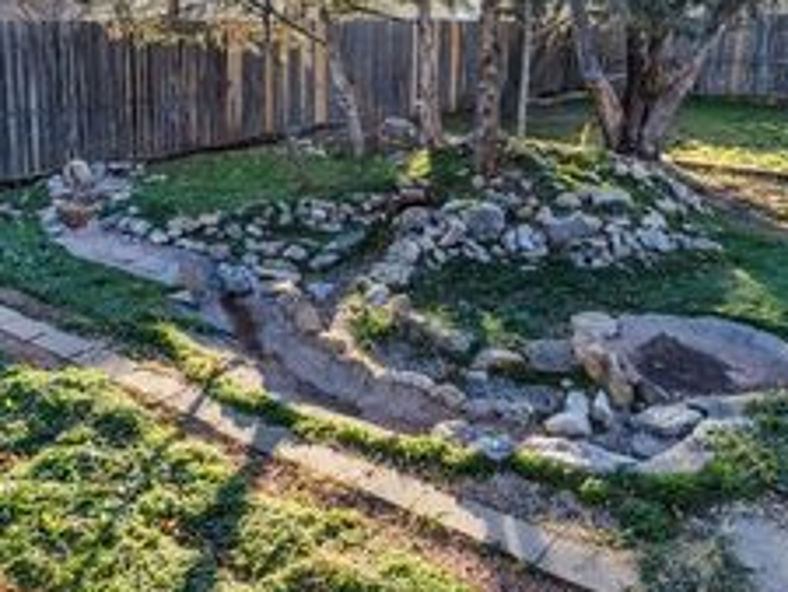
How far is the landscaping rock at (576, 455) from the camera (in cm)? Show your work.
Endpoints: (515, 449), (637, 462)
Actual size ≈ 39.5 cm
Size in pixels = √((637 − 515)² + (462 − 449)²) = 123 px
Focal length ≈ 810 px
Depth = focal length × actual size / size in pixels = 810 × 39.5 / 123 = 260.1 cm
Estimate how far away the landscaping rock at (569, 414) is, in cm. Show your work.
Endpoints: (544, 425), (592, 425)
Actual size ≈ 17.2 cm
Size in pixels = 592 − 544 = 48 px
Depth = focal length × actual size / size in pixels = 810 × 17.2 / 48 = 290.2 cm
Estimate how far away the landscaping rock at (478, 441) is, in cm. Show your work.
Endpoints: (432, 428), (513, 452)
Actual size ≈ 28.3 cm
Size in pixels = √((513 − 432)² + (452 − 428)²) = 84 px
Depth = focal length × actual size / size in pixels = 810 × 28.3 / 84 = 272.9 cm
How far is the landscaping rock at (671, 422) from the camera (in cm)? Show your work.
Endpoints: (631, 419), (702, 419)
Actual size ≈ 25.6 cm
Size in pixels = 702 − 631 = 71 px
Depth = focal length × actual size / size in pixels = 810 × 25.6 / 71 = 292.1 cm
